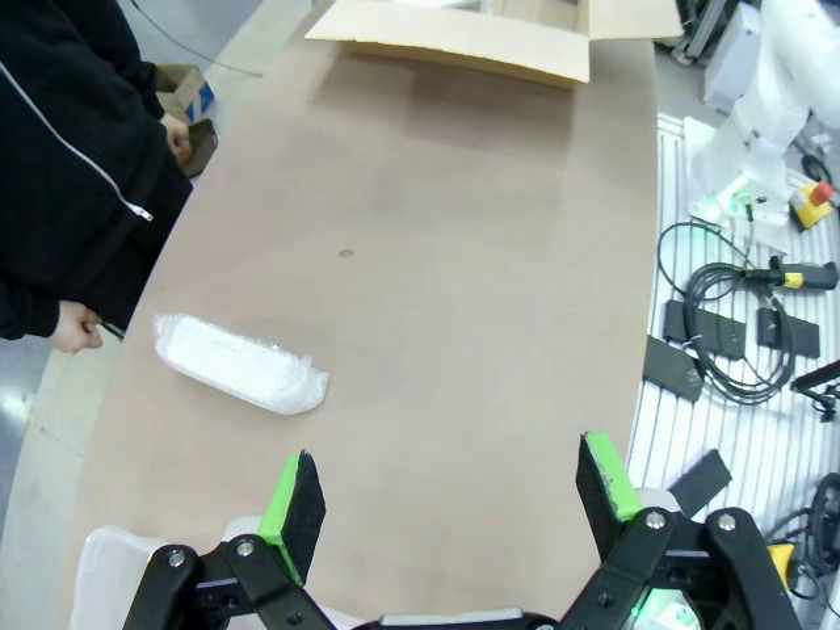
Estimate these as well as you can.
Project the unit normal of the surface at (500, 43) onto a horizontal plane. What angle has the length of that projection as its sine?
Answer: about 10 deg
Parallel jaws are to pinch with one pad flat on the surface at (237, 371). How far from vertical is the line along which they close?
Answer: about 2 deg
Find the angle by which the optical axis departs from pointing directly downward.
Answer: about 19 deg
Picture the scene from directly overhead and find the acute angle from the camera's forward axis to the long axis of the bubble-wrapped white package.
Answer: about 70 deg
